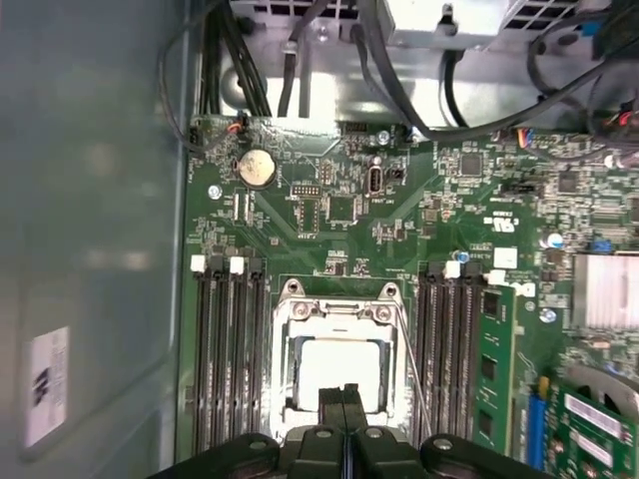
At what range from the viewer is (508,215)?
0.229m

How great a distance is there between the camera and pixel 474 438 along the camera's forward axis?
218mm

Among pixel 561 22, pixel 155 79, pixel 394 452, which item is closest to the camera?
pixel 394 452

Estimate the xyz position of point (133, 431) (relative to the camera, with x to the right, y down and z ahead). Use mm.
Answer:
(-81, 83, 173)

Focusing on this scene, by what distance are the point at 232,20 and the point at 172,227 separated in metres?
0.126

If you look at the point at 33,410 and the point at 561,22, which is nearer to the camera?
the point at 33,410

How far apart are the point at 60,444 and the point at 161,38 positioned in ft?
0.564

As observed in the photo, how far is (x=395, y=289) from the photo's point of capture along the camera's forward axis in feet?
0.739

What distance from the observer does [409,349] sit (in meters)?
0.223

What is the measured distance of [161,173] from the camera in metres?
0.194

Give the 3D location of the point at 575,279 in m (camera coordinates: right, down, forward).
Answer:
(0.149, 0.021, 0.227)

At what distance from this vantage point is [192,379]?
0.223 meters

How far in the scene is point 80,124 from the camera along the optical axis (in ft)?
0.404

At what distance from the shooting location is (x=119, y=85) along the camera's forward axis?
0.147m

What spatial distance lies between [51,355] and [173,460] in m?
0.142

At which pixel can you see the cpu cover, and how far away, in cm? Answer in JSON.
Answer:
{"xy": [336, 311], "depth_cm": 21.9}

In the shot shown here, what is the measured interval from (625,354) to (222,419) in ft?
0.776

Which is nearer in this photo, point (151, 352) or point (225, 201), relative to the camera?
point (151, 352)
